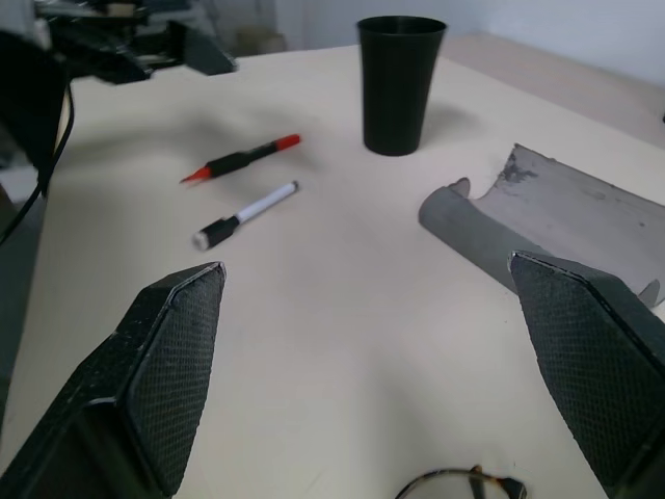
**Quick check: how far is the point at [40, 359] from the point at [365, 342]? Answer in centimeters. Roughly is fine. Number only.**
19

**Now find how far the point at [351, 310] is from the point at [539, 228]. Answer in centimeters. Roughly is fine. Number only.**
17

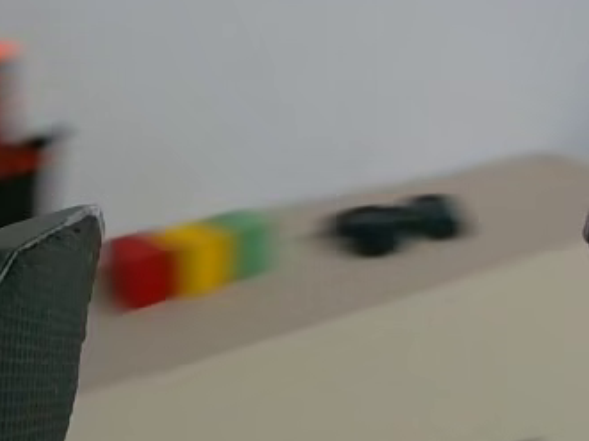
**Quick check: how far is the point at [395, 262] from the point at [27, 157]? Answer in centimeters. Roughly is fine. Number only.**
30

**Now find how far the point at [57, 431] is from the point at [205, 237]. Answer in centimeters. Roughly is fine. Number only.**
44

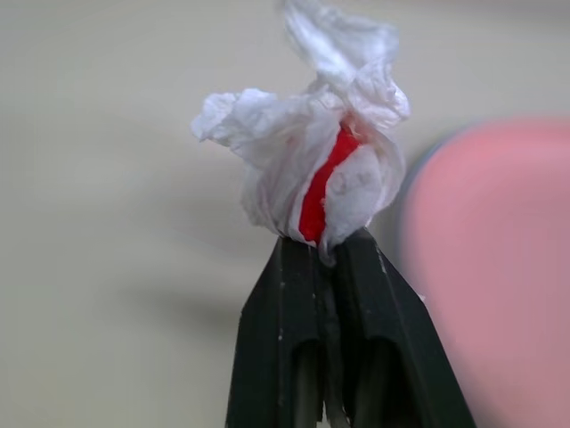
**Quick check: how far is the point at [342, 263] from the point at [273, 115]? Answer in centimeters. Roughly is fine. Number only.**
3

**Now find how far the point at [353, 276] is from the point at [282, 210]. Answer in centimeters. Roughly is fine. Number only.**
2

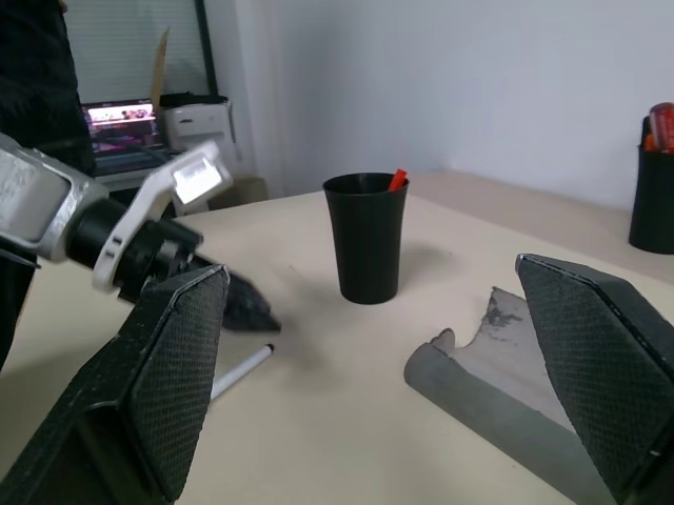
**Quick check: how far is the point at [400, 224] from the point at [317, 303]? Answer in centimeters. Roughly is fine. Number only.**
11

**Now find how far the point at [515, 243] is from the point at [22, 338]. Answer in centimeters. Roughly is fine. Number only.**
55

